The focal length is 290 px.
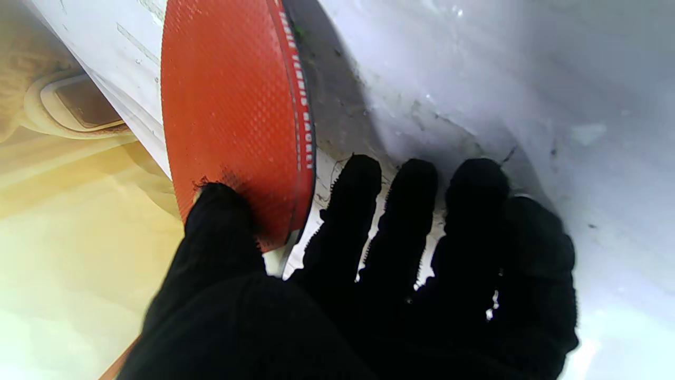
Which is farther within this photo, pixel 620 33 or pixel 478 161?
pixel 478 161

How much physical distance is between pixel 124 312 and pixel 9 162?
25.3 cm

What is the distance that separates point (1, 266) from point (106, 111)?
25.8 centimetres

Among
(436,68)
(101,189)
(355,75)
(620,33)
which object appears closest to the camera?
(620,33)

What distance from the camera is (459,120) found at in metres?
0.10

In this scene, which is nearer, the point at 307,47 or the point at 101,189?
the point at 307,47

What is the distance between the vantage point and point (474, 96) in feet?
0.30

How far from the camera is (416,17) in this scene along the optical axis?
8.9cm

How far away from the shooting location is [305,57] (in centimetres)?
12.5

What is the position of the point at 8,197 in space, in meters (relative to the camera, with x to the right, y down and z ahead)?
(-0.423, 0.006, 0.363)

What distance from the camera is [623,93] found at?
6.9cm

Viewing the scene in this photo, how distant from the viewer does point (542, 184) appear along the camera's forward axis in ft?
0.30

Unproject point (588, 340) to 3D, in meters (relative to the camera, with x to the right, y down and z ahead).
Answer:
(0.100, 0.058, 0.112)

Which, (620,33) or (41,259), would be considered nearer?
(620,33)

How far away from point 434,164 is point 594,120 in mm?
49

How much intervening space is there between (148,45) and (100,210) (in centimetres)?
31.2

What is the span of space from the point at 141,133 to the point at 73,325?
0.842 feet

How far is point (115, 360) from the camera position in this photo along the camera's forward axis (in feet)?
1.18

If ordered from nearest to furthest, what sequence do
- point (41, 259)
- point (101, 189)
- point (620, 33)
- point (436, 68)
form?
point (620, 33) < point (436, 68) < point (41, 259) < point (101, 189)

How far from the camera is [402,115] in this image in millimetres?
111

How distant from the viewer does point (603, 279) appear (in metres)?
0.10

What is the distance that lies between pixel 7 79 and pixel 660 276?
699 millimetres

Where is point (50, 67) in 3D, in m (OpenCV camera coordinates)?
(-0.457, -0.201, 0.452)
